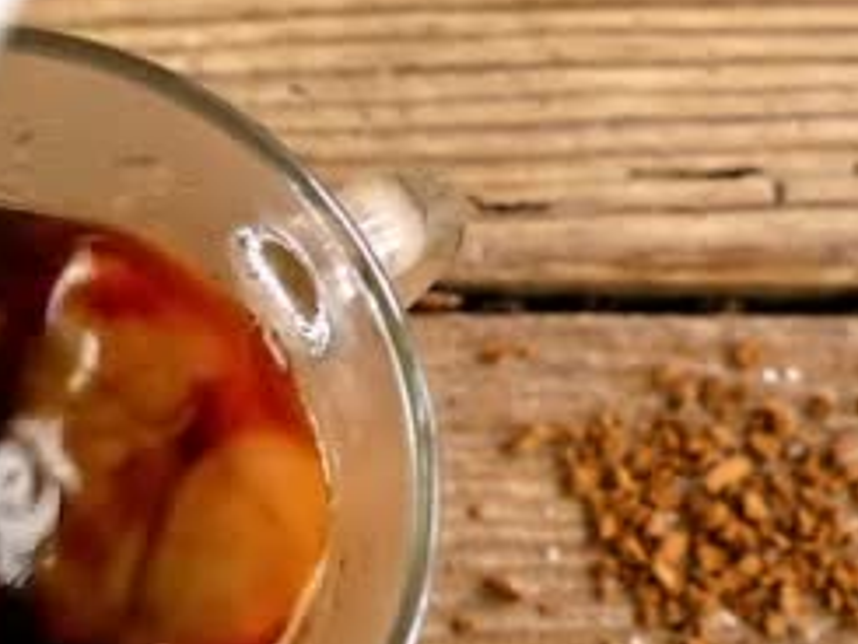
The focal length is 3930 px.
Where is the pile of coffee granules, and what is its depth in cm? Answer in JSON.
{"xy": [733, 509], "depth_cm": 40.7}
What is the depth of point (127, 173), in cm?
36.1
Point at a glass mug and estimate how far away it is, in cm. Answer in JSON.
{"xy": [47, 169], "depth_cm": 36.4}
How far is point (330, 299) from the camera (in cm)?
35.0
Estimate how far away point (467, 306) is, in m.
0.411
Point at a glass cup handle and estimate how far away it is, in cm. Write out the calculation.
Location: (407, 225)
Endpoints: (369, 173), (443, 274)
Size in the image = sqrt((443 - 369)**2 + (274 - 173)**2) = 125 px
Physical size ~ 1.2 cm
Depth = focal length * physical size / size in the image = 3930 * 1.2 / 125 = 37.7 cm
